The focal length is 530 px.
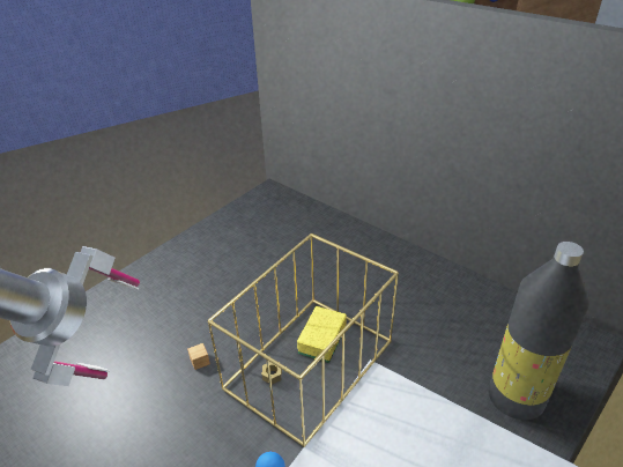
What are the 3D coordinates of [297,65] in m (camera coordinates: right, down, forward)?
(-0.030, -0.362, 1.158)

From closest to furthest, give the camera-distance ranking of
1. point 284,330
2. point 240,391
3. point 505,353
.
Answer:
1. point 505,353
2. point 240,391
3. point 284,330

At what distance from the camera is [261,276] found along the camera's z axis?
86.3 centimetres

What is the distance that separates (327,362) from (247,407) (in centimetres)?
16.0

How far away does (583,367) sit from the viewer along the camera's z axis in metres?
0.923

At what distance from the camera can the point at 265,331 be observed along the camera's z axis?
39.33 inches

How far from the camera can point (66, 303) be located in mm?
488

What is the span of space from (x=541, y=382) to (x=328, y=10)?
2.471 feet

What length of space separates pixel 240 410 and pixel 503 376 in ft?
1.363

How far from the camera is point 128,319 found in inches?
40.50

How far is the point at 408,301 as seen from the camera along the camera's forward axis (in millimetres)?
1054

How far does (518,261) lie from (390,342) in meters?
0.299

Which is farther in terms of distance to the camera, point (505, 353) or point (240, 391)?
point (240, 391)

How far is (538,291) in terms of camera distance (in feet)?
2.340

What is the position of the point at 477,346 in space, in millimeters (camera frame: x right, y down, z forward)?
(296, 201, 962)

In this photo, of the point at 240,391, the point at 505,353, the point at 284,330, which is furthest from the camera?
the point at 284,330

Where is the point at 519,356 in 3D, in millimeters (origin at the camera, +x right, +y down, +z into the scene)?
(297, 176, 774)

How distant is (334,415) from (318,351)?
115 millimetres

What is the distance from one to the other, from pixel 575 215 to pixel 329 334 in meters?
0.460

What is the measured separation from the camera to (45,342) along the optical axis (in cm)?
49.4

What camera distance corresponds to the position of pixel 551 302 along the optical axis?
703 mm

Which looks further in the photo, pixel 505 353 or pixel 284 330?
pixel 284 330
